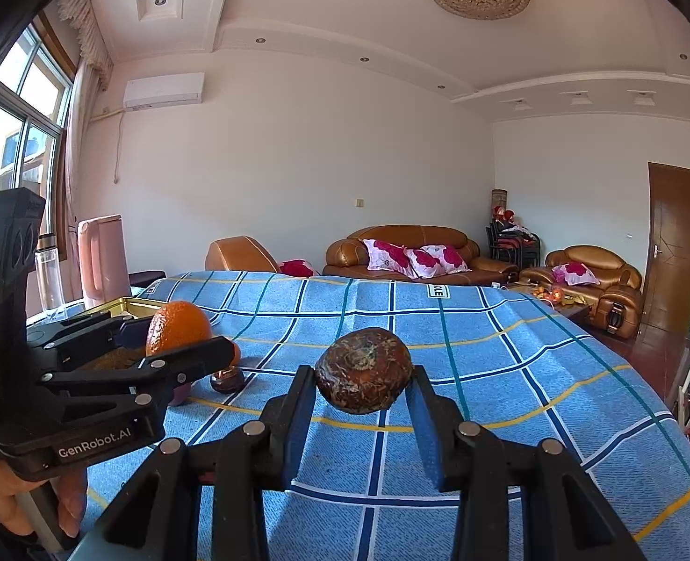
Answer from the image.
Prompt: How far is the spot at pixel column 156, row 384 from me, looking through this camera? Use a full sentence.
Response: The z-distance from the camera to the spot at pixel column 156, row 384 is 0.3 feet.

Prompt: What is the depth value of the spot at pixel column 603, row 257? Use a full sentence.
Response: In camera coordinates, the spot at pixel column 603, row 257 has a depth of 7.7 feet.

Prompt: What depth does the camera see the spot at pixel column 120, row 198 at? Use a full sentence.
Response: From the viewpoint of this photo, the spot at pixel column 120, row 198 is 6.4 feet away.

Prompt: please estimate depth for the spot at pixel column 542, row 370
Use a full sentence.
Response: The distance between the lens and the spot at pixel column 542, row 370 is 0.8 feet.

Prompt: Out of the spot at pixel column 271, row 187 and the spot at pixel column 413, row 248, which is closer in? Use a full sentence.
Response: Looking at the spot at pixel column 271, row 187 and the spot at pixel column 413, row 248, the camera sits closer to the spot at pixel column 271, row 187.

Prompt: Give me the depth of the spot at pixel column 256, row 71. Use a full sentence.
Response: The camera is separated from the spot at pixel column 256, row 71 by 7.4 feet.

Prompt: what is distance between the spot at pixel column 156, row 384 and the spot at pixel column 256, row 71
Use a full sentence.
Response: distance from the spot at pixel column 156, row 384 to the spot at pixel column 256, row 71 is roughly 10.4 feet

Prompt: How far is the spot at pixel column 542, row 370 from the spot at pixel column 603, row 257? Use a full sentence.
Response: The straight-line distance between the spot at pixel column 542, row 370 and the spot at pixel column 603, row 257 is 11.7 feet.

